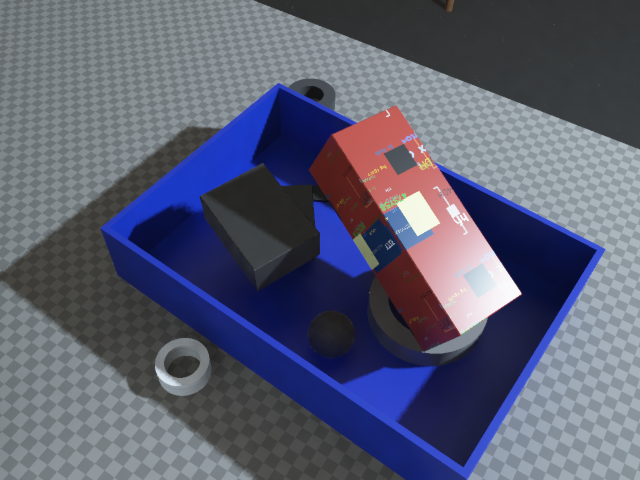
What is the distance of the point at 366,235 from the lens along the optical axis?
0.595 m

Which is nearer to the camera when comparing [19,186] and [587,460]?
[587,460]

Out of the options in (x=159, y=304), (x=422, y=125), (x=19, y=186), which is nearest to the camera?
(x=159, y=304)

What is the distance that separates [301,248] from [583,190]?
35.8 centimetres

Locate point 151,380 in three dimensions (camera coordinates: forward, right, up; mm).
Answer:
(613, -151, -126)

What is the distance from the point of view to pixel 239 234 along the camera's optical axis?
60.0 centimetres

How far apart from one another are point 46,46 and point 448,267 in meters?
0.647

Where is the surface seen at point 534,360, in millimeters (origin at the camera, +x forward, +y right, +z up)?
(549, 172, -97)

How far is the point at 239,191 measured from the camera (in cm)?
62.5

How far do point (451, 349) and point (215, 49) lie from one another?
20.82 inches

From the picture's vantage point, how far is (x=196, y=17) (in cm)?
95.3

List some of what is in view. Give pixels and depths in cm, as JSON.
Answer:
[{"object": "ball", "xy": [331, 334], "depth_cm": 59.7}]

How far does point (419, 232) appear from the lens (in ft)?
1.839

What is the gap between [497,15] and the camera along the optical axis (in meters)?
2.499

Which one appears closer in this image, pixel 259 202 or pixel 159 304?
pixel 259 202

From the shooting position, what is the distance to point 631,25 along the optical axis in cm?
247.8

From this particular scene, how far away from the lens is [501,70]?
7.557ft

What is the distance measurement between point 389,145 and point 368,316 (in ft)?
0.552
